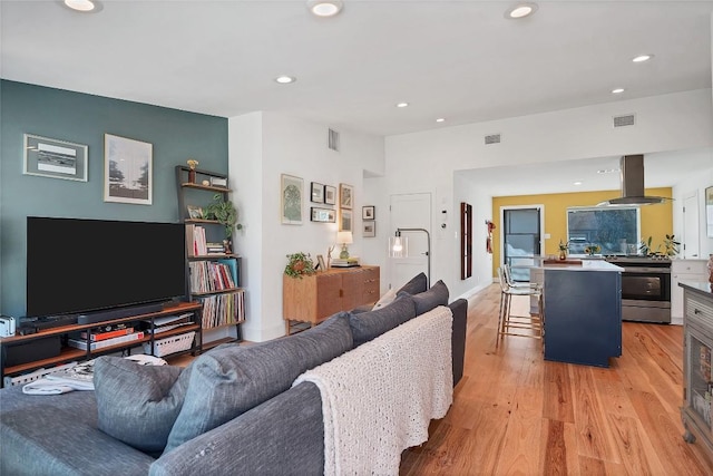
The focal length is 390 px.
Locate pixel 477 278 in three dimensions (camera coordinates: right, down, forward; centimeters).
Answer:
(247, 82, 793)

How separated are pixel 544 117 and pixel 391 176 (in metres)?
2.32

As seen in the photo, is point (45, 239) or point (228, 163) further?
point (228, 163)

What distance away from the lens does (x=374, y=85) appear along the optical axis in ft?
12.6

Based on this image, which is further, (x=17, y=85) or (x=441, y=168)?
(x=441, y=168)

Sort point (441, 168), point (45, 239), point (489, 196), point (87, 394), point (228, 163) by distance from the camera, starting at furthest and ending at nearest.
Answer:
point (489, 196)
point (441, 168)
point (228, 163)
point (45, 239)
point (87, 394)

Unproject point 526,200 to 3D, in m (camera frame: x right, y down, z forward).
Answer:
(4.08, -0.91, 9.33)

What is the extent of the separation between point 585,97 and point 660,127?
975 mm

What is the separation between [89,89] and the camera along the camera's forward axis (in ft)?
11.2

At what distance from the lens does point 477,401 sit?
2.72m

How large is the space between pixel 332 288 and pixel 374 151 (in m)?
2.54

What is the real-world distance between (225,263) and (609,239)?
8.23 m

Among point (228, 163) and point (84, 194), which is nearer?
point (84, 194)

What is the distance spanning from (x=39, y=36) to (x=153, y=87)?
1.02 metres

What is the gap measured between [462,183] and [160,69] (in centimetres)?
472

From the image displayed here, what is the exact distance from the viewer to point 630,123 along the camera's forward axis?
4.66 meters

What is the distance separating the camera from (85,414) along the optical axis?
1.40m

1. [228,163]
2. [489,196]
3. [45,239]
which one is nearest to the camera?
[45,239]

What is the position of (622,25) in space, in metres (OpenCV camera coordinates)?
(1.91, -1.53, 2.79)

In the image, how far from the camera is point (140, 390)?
3.69ft

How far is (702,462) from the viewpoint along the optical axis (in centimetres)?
199

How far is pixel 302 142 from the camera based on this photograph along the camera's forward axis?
491cm

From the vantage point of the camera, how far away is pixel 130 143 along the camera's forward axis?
3736 mm
